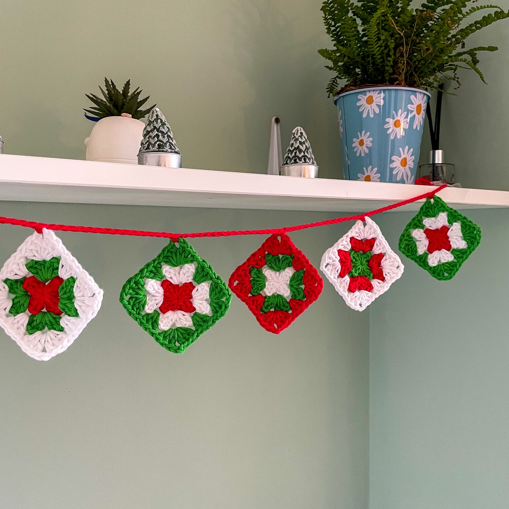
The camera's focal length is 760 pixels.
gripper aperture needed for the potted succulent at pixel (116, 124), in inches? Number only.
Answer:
2.2
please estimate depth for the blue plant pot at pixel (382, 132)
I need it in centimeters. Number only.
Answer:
81.5
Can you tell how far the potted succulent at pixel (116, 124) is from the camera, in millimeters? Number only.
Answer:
721
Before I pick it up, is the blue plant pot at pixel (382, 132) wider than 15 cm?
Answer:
No.
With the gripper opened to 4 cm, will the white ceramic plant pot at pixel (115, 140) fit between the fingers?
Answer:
No.
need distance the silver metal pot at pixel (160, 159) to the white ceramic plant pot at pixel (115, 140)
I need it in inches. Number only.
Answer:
3.0
